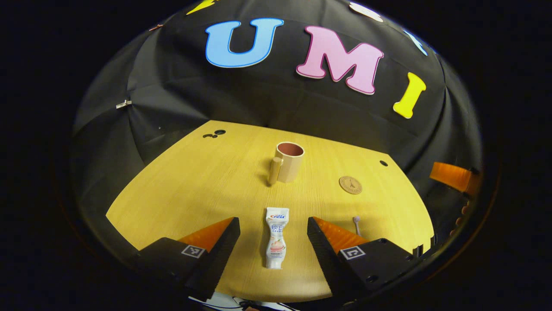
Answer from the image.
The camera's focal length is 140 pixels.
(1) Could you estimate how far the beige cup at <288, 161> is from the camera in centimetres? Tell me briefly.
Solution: 31.1 cm from the camera.
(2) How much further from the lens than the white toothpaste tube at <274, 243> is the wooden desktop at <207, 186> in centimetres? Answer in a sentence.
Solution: That's about 11.0 cm.
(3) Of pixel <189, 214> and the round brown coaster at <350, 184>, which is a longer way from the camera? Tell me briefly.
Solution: The round brown coaster at <350, 184>, I'd say.
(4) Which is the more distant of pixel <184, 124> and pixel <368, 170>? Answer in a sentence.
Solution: Pixel <184, 124> is further away.
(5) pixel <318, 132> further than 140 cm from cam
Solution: no
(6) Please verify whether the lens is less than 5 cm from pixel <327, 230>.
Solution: no
